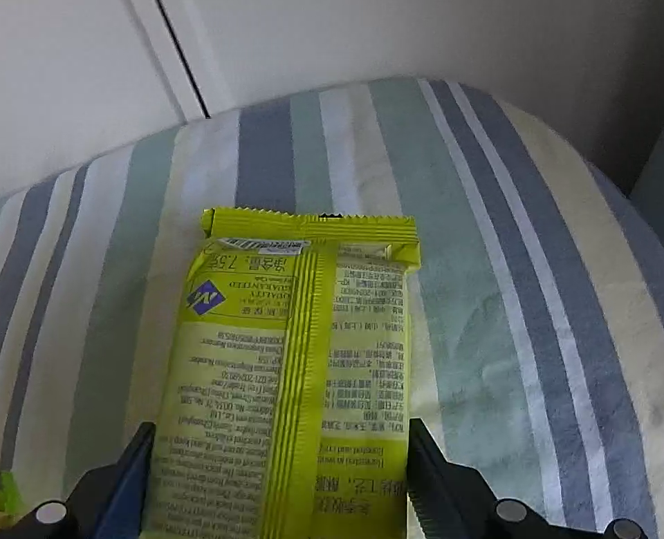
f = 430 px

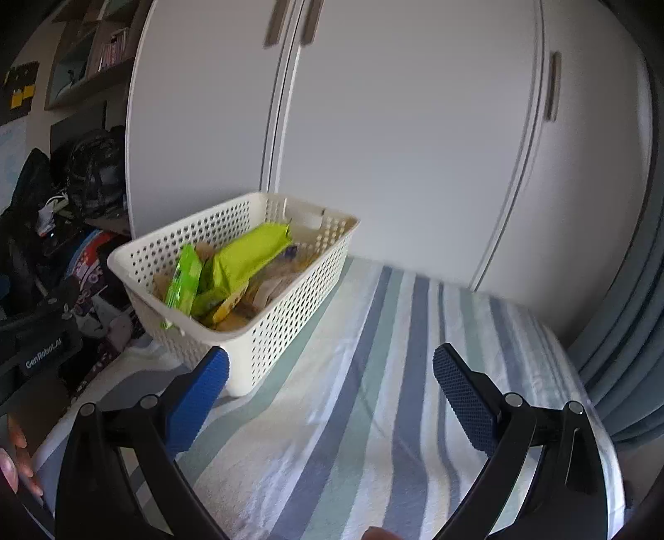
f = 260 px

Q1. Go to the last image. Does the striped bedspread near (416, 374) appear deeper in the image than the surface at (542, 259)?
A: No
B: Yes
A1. A: No

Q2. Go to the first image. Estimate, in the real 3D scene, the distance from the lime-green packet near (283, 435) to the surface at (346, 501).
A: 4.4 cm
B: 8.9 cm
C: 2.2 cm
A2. C: 2.2 cm

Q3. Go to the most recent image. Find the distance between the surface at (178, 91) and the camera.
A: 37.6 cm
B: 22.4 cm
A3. A: 37.6 cm

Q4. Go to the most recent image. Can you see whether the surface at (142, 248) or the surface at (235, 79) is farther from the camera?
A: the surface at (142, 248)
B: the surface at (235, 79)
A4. B: the surface at (235, 79)

